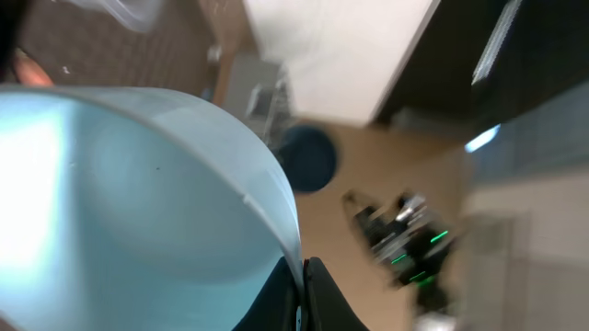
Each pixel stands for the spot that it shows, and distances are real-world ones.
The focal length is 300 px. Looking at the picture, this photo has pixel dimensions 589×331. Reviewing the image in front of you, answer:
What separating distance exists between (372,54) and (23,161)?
0.727m

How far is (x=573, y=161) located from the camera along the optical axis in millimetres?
1524

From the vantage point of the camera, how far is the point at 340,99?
40.03 inches

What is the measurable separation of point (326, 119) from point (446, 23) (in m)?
0.570

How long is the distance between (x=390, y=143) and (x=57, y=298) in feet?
3.876

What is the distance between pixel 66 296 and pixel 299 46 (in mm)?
714

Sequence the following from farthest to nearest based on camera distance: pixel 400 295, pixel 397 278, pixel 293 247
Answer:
pixel 400 295, pixel 397 278, pixel 293 247

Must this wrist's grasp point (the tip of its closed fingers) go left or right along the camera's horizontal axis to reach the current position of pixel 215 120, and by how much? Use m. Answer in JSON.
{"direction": "left", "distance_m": 0.025}

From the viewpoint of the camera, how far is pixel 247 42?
2.217 ft

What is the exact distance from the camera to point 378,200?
3.783 feet

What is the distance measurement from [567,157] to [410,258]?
156.3 centimetres

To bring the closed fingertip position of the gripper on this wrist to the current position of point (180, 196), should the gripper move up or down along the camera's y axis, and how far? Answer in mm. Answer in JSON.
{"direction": "up", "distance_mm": 20}

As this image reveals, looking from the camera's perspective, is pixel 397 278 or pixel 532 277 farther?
pixel 532 277

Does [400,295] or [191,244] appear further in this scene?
[400,295]

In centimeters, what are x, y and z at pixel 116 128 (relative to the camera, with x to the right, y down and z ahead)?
(-7.1, -1.5, 11.7)

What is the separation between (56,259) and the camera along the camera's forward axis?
120 millimetres

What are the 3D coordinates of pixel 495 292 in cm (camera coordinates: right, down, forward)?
(126.6, 80.9, 188.3)

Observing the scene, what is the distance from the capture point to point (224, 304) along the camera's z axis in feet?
0.435

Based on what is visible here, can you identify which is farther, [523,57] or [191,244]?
[523,57]

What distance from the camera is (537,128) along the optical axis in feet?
5.489

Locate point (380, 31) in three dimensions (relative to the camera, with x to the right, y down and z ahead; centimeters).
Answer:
(17.7, -28.4, 63.0)

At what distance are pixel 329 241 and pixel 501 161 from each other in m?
1.410

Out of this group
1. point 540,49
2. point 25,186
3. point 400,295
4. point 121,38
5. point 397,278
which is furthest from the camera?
point 540,49

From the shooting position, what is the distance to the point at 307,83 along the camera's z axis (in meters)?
0.932

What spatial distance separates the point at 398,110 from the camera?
1136 mm

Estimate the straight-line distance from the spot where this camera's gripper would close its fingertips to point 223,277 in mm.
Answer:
56

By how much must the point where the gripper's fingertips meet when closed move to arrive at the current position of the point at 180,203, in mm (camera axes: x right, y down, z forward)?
(-52, -17, 40)
